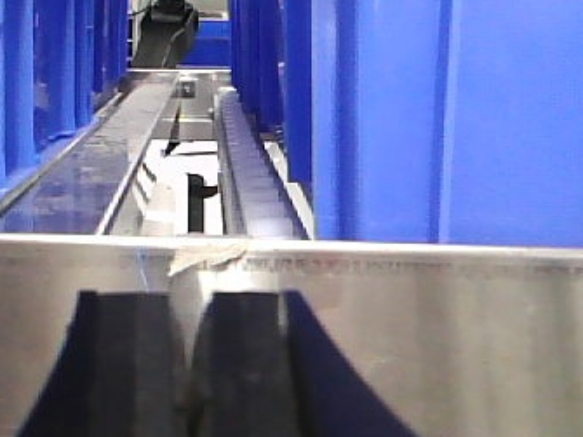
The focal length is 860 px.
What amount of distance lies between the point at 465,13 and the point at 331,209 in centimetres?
7.9

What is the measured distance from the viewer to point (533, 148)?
0.29 metres

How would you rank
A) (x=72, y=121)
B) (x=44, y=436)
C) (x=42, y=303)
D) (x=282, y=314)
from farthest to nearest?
(x=72, y=121) → (x=42, y=303) → (x=282, y=314) → (x=44, y=436)

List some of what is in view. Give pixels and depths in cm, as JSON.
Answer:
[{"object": "steel rail", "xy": [503, 324], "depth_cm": 28.8}]

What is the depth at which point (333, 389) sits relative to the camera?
95mm

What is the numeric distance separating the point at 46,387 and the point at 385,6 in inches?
8.04

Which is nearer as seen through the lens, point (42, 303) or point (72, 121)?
point (42, 303)

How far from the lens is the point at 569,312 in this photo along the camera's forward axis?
0.948ft

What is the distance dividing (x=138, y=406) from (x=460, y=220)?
0.21m

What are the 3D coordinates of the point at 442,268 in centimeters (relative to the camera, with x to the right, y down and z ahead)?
(4.8, 1.6, 28.8)

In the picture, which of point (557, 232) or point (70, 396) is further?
point (557, 232)

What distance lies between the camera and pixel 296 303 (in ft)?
0.37

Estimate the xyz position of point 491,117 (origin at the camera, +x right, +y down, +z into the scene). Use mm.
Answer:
(64, -33, 283)

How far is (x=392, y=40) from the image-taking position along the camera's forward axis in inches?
10.81

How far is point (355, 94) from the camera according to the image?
278mm

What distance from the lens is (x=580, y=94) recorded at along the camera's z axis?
285mm

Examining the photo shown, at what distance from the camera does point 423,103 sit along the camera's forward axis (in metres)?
0.28
